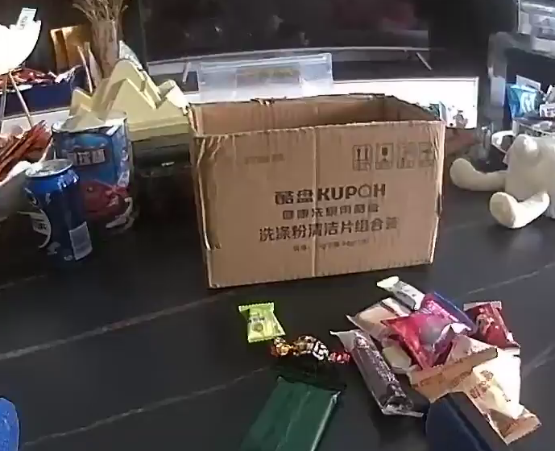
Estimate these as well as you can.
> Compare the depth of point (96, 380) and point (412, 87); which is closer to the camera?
point (96, 380)
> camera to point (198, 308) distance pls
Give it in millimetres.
approximately 447 mm
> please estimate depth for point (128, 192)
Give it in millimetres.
approximately 586 mm
